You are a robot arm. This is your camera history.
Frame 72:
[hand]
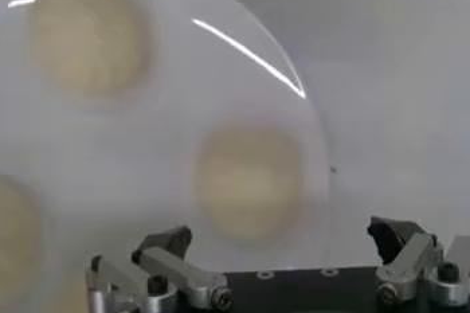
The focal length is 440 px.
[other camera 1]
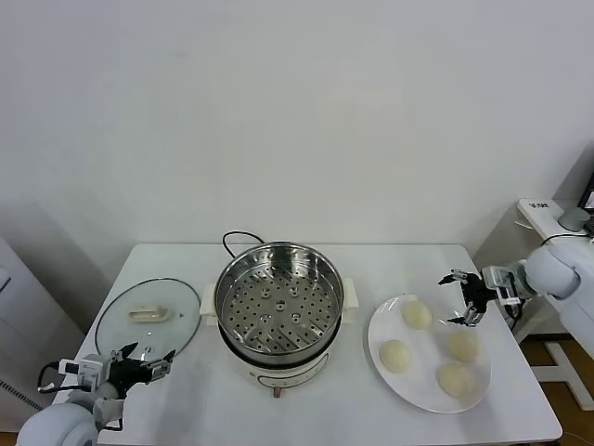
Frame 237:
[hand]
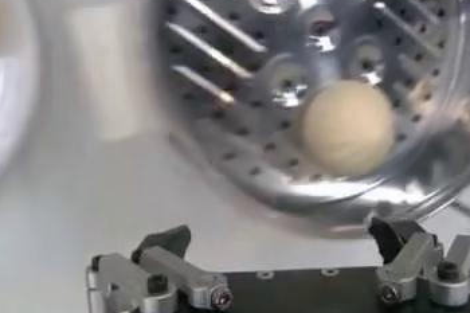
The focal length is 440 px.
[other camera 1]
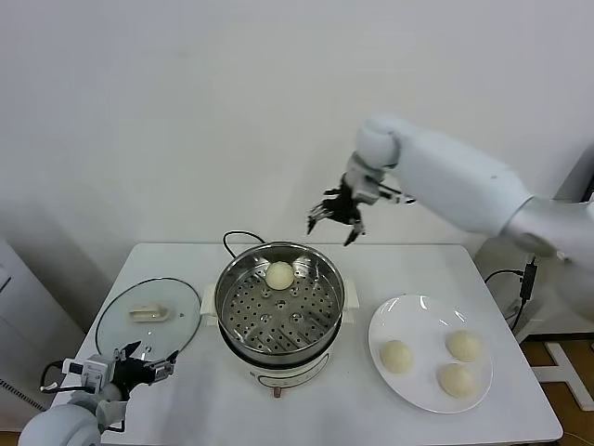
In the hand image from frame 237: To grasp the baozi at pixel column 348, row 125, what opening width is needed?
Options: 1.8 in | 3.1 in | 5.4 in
3.1 in
